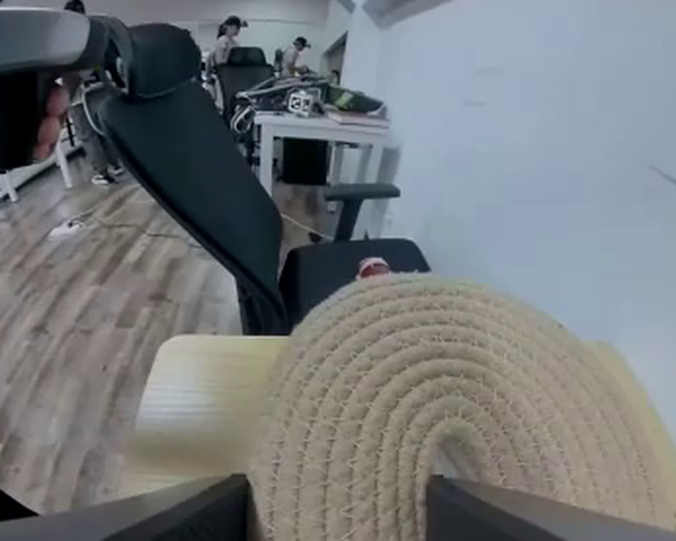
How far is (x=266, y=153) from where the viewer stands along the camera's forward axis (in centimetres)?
128.2

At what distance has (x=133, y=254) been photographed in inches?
62.27

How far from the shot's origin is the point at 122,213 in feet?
6.468

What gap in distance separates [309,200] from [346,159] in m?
0.425

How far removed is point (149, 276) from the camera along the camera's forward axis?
1441mm

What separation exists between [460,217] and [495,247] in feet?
0.642

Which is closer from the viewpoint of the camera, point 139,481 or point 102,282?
point 139,481

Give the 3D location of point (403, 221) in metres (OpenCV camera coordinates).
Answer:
(0.284, -0.218, 1.302)

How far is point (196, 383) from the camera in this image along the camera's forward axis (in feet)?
0.755

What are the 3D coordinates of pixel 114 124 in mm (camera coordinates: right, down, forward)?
(-268, -190, 309)

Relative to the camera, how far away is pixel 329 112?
135.7cm

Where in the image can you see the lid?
[460,370]

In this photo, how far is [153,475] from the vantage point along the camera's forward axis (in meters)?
0.162

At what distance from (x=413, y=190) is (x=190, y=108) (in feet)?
2.933

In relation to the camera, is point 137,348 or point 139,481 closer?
point 139,481

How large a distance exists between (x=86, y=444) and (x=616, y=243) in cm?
146.9

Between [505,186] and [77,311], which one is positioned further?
[77,311]

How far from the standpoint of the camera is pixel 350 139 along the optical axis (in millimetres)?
1283
